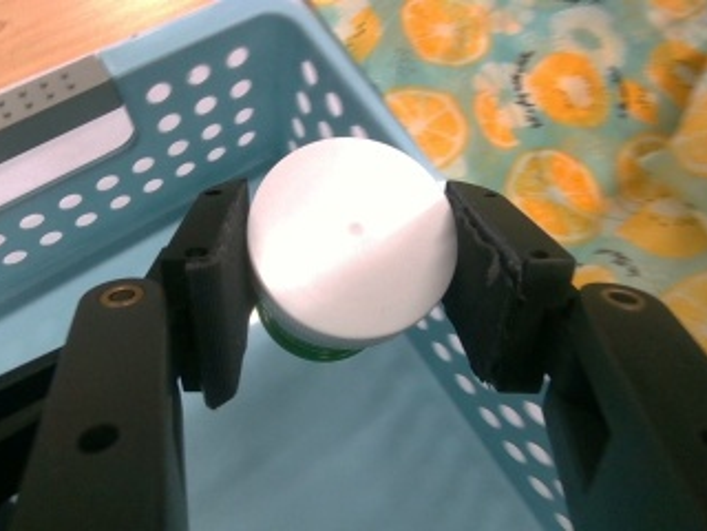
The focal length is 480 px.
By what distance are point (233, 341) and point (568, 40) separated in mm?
281

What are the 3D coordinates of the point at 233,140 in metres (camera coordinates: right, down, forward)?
(-0.051, -0.052, 0.198)

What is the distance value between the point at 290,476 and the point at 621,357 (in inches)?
5.97

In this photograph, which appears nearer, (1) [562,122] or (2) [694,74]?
(1) [562,122]

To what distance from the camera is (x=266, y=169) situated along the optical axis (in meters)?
0.225

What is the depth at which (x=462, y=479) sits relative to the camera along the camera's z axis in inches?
7.69

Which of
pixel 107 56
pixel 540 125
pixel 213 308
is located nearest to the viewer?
pixel 213 308

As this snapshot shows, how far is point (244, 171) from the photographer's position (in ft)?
0.729

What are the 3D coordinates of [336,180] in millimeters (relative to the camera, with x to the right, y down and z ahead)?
(-3, -16, 88)

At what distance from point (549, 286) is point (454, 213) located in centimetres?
2.7

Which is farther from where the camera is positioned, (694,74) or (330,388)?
(694,74)

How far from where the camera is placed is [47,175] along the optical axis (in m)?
0.149

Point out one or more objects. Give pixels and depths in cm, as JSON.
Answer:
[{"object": "light blue perforated basket", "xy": [12, 242], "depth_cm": 16.4}, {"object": "small jar", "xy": [352, 251], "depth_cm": 8.3}]

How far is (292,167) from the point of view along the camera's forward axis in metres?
0.089

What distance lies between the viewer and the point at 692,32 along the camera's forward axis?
0.298 m

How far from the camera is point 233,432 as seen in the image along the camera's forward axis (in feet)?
0.605

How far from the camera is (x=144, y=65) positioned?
0.139m

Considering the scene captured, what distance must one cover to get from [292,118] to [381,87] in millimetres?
71
